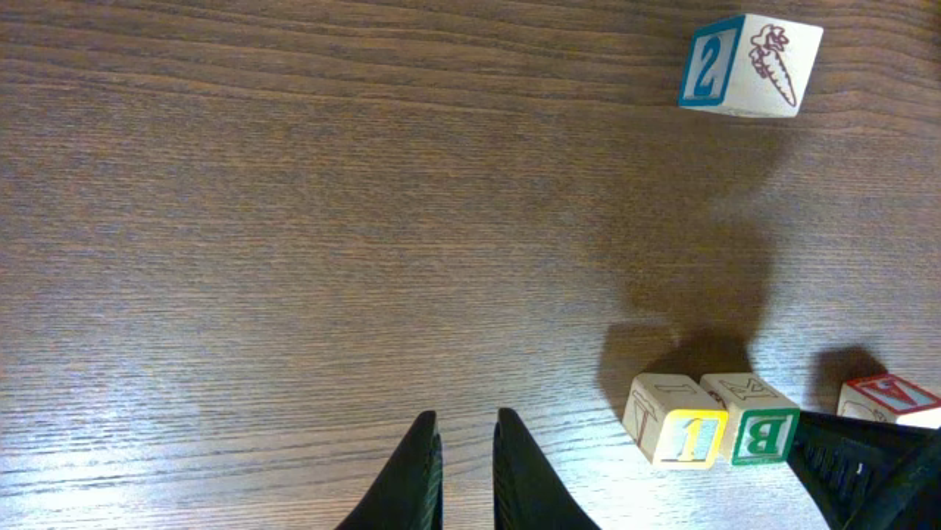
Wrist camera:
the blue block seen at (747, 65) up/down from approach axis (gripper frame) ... up: 0.06 meters
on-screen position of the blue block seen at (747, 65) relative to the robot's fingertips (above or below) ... above
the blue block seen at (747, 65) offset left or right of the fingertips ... right: 0.09 meters
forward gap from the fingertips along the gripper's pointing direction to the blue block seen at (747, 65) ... 0.10 meters
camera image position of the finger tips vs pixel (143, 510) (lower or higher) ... higher
